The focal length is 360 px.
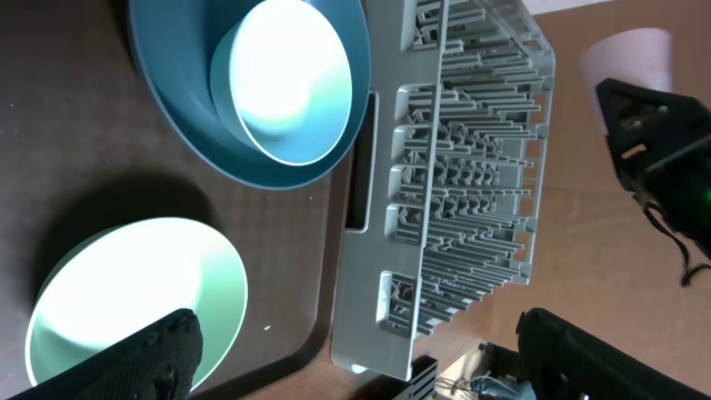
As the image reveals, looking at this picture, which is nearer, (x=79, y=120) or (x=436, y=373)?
(x=79, y=120)

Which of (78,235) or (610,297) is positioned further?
(610,297)

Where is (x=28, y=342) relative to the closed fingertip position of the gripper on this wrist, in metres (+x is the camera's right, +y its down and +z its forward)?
(-0.153, 0.033, 0.072)

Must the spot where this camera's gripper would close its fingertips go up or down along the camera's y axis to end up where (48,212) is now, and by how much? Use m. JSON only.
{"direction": "up", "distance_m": 0.027}

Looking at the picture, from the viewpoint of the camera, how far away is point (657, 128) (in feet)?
0.968

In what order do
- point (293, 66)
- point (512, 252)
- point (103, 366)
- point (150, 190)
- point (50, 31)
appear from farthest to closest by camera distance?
point (512, 252)
point (293, 66)
point (150, 190)
point (50, 31)
point (103, 366)

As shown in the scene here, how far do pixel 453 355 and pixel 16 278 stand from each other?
714mm

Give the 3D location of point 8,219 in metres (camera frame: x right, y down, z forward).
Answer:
(-0.184, 0.010, 0.188)

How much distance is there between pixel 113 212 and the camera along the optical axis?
0.225 meters

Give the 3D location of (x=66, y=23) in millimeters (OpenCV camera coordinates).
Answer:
(-160, -97, 196)

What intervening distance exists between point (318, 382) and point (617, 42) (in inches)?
18.52

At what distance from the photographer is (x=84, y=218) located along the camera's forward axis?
0.701ft

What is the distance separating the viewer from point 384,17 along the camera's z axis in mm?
366

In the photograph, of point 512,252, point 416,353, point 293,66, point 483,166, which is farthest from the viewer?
point 512,252

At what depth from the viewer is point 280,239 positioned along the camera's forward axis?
1.100 feet

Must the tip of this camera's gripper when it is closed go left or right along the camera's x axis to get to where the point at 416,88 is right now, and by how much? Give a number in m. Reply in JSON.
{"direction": "right", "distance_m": 0.057}

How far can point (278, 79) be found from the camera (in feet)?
0.989

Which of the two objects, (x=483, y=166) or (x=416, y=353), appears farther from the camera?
(x=483, y=166)

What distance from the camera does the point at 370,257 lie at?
0.383 m

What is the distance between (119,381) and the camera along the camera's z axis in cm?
6.4

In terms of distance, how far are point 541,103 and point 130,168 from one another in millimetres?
707

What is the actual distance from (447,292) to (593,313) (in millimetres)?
441

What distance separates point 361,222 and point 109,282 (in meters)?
0.229

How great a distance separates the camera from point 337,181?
1.246 ft

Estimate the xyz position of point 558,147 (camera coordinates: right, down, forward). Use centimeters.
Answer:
(46.0, -12.4, 82.5)

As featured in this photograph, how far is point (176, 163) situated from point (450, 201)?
1.414ft

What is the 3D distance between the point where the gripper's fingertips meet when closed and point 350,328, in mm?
322
